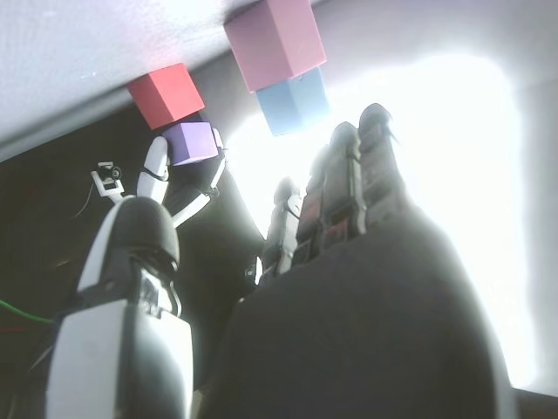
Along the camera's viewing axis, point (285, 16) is 26 centimetres out.
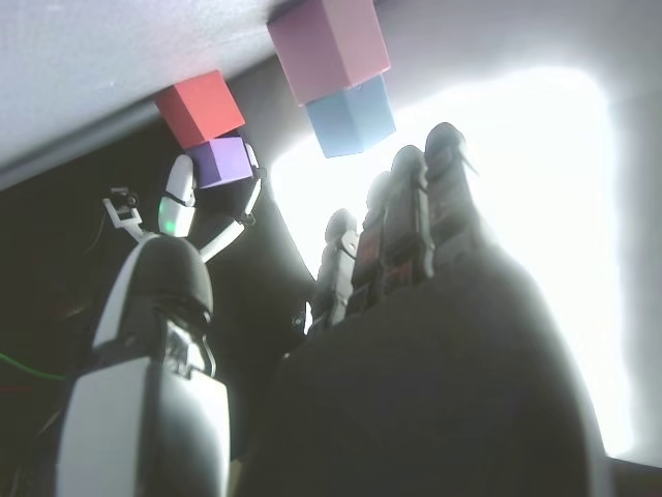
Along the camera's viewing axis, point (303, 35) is 26 centimetres out.
